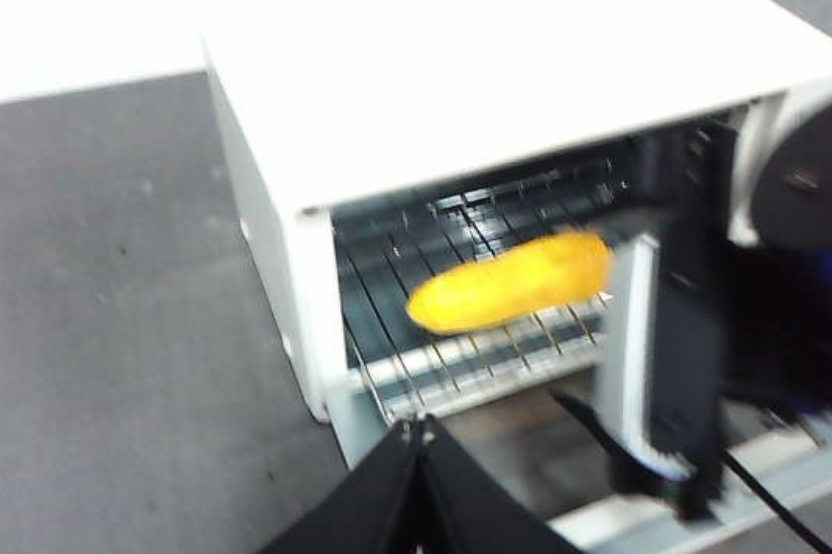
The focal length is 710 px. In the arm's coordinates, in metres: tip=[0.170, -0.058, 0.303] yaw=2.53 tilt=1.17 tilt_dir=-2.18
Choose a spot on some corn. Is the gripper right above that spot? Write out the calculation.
Corn: pixel (509, 281)
Where the gripper would land: below the picture
Error right in the picture ≈ 0.055 m
Error up in the picture ≈ 0.242 m
Picture right, in the arm's axes = (cos(yaw), sin(yaw)) = (cos(2.53), sin(2.53)) = (-0.819, 0.574)
Picture up, in the arm's axes = (-sin(yaw), cos(yaw)) = (-0.574, -0.819)
Move = error right × picture right + error up × picture up = 0.055 × (-0.819, 0.574) + 0.242 × (-0.574, -0.819) = (-0.184, -0.167) m
Target = tip + move = (0.170, -0.058) + (-0.184, -0.167) = (-0.014, -0.225) m
Length of the move = √((-0.184)² + (-0.167)²) = 0.248 m
Lined up (within 0.02 m)? 0.248 ≥ 0.02, so no
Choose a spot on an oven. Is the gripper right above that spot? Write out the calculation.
Oven: pixel (500, 58)
Where the gripper would land: below the picture
Error right in the picture ≈ 0.046 m
Error up in the picture ≈ 0.316 m
Picture right, in the arm's axes = (cos(yaw), sin(yaw)) = (cos(2.53), sin(2.53)) = (-0.819, 0.574)
Picture up, in the arm's axes = (-sin(yaw), cos(yaw)) = (-0.574, -0.819)
Move = error right × picture right + error up × picture up = 0.046 × (-0.819, 0.574) + 0.316 × (-0.574, -0.819) = (-0.219, -0.232) m
Target = tip + move = (0.170, -0.058) + (-0.219, -0.232) = (-0.049, -0.290) m
Length of the move = √((-0.219)² + (-0.232)²) = 0.319 m
Lined up (within 0.02 m)? 0.319 ≥ 0.02, so no
